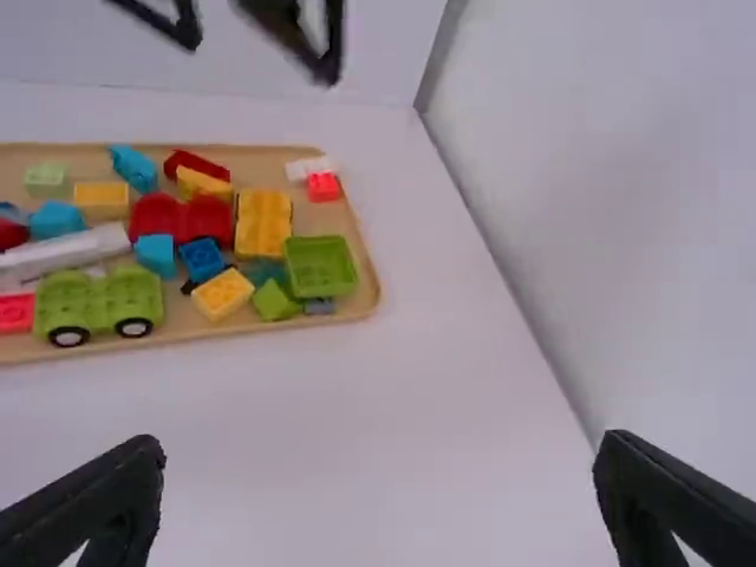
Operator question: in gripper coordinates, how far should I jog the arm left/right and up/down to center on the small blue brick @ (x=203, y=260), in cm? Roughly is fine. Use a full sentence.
Aligning the claw with the small blue brick @ (x=203, y=260) in gripper coordinates takes 17 cm left and 9 cm down.
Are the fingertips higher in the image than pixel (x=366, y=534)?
Yep.
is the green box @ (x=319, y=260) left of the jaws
yep
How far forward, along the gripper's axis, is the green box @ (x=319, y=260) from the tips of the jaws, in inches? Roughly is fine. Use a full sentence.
In the gripper's forward direction, the gap from the tips to the green box @ (x=319, y=260) measures 14 in.
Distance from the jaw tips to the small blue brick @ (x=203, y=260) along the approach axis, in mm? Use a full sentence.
Along where the gripper points, the separation between its tips and the small blue brick @ (x=203, y=260) is 334 mm.
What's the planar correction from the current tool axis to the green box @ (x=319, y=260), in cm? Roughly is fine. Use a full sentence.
In the tool frame, pointing the fingers straight at the green box @ (x=319, y=260) calls for a shift of 6 cm left and 11 cm down.
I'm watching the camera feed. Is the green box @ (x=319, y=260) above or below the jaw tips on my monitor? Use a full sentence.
In the shot, the green box @ (x=319, y=260) is above the jaw tips.
